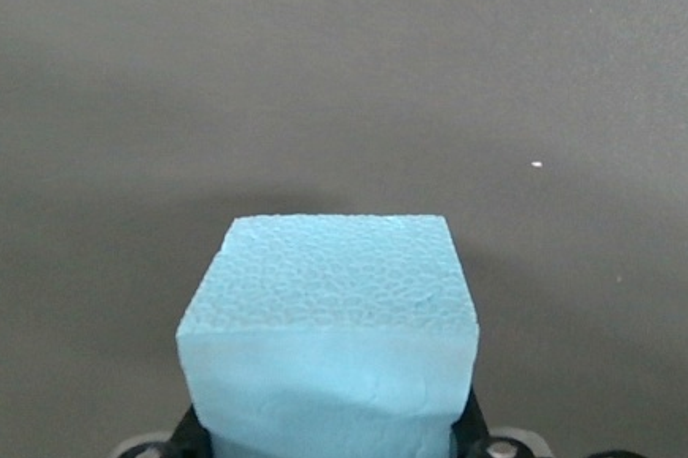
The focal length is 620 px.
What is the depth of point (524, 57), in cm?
22.4
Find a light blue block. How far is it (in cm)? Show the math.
Location: (328, 330)
Edges: (189, 386), (468, 386)
Size in the image = 468 - 189 = 279 px
Actual size ≈ 5.4 cm
Depth = focal length × actual size / size in the image = 620 × 5.4 / 279 = 12.0 cm
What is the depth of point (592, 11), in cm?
22.0
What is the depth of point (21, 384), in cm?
25.3
